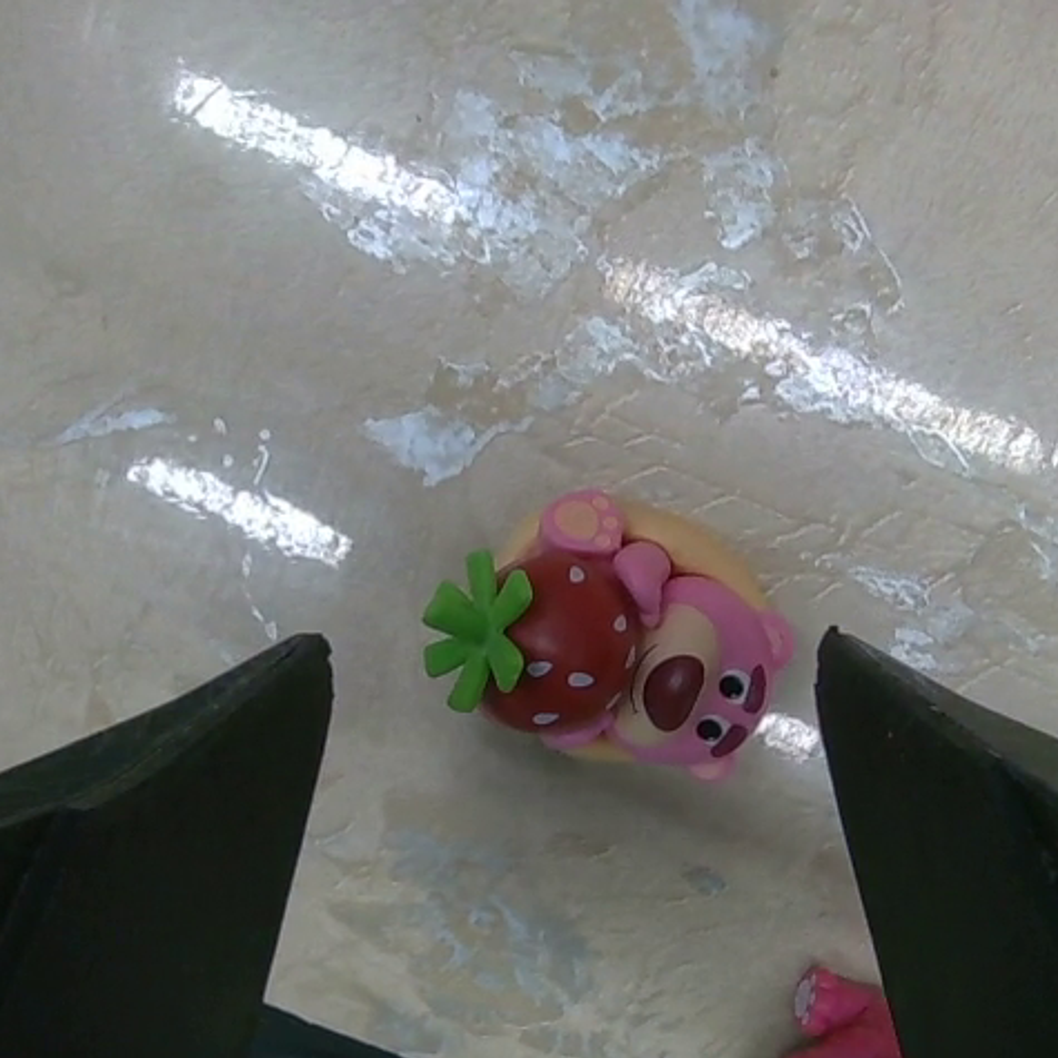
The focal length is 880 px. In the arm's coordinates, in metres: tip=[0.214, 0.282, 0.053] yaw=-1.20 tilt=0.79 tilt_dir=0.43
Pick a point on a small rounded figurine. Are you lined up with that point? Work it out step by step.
Small rounded figurine: at (618, 635)
Spot straight below the gripper: (570, 653)
Error right in the picture ≈ 0.008 m
Error up in the picture ≈ 0.003 m
Picture right, in the arm's axes = (cos(yaw), sin(yaw)) = (cos(-1.20), sin(-1.20)) = (0.362, -0.932)
Picture up, in the arm's axes = (-sin(yaw), cos(yaw)) = (0.932, 0.362)
Move = error right * picture right + error up * picture up = 0.008 * (0.362, -0.932) + 0.003 * (0.932, 0.362) = (0.006, -0.006) m
New position = tip + move = (0.214, 0.282) + (0.006, -0.006) = (0.220, 0.276) m
Length of the move = sqrt(0.006^2 + (-0.006)^2) = 0.008 m
Lined up (within 0.02 m)? 0.008 < 0.02, so yes
